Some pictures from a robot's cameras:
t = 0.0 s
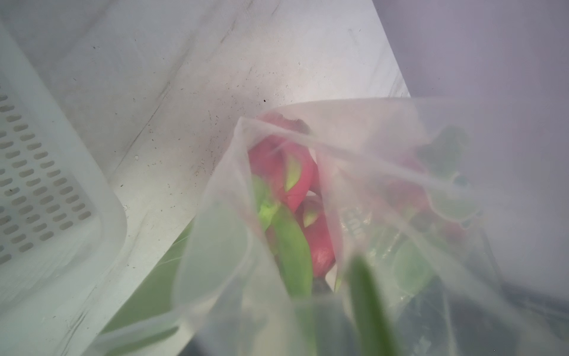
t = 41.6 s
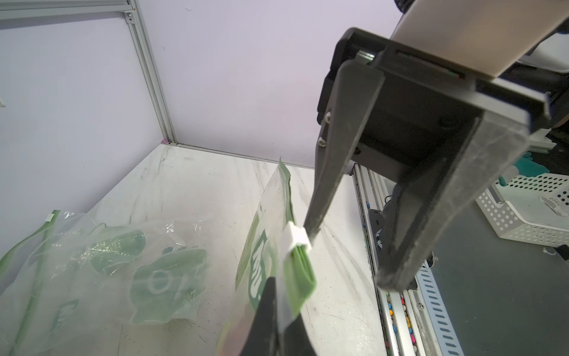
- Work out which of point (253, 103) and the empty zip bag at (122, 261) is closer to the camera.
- The empty zip bag at (122, 261).
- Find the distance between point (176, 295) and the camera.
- 38.9 centimetres.
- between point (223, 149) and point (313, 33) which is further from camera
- Point (223, 149).
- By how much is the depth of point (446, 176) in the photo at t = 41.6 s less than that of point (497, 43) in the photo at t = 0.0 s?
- 29.0 centimetres.
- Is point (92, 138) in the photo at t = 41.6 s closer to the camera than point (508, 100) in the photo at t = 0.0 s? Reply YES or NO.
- NO.
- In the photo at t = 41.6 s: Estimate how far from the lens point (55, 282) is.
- 38.6 centimetres.
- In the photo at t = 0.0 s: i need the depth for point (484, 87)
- 41.5 centimetres.
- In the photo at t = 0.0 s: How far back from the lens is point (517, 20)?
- 34.5 centimetres.
